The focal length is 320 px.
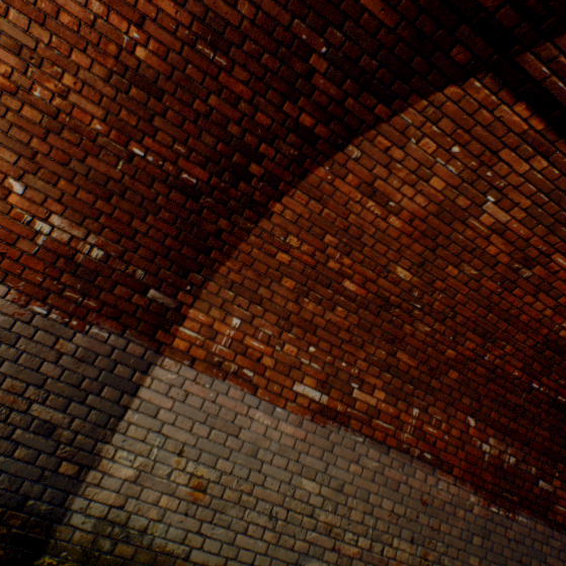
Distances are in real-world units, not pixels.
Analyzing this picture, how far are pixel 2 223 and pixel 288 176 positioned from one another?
2294 mm

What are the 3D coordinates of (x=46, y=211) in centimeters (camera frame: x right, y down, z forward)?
(-188, -57, 246)

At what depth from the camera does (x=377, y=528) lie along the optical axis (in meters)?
3.24

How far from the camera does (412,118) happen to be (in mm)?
2574

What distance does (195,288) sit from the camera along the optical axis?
2.84 meters

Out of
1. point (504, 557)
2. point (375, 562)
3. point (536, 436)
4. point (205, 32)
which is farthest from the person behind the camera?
point (536, 436)

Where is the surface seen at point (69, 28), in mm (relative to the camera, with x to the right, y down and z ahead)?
(-1593, -1895, 2273)

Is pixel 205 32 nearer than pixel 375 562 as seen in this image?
Yes

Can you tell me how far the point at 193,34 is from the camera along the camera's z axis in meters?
2.32

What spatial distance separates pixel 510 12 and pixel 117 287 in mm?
3191

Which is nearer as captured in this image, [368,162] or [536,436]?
[368,162]

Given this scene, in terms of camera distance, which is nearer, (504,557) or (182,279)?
(182,279)

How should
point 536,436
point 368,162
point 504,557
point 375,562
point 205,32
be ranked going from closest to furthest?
point 205,32 → point 368,162 → point 375,562 → point 504,557 → point 536,436

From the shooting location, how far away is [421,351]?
3.61 m

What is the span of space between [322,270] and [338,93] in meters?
1.52

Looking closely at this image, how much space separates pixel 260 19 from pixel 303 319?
96.3 inches

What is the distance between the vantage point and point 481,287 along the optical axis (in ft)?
11.4

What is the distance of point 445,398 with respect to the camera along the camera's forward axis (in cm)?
373

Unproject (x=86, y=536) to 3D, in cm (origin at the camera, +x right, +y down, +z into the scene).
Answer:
(-141, 181, 232)

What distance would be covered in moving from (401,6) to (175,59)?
1.62m

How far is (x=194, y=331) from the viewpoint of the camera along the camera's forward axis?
2811 millimetres

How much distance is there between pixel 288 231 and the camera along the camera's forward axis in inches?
119

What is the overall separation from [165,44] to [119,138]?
79cm
